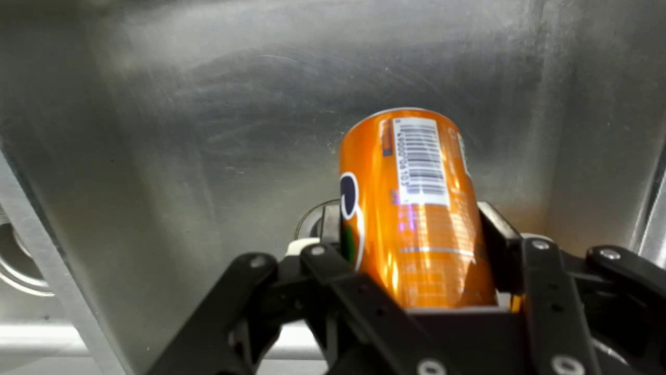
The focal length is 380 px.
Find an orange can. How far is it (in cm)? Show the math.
Location: (416, 208)
Opposite edges: (341, 229), (475, 199)
Size in the image = sqrt((475 - 341)^2 + (229 - 199)^2) = 137 px
Physical size: about 5.3 cm
Depth = focal length * physical size / size in the image = 380 * 5.3 / 137 = 14.7 cm
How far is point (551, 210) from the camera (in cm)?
30.1
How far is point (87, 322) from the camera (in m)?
0.286
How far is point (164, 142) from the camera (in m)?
0.342
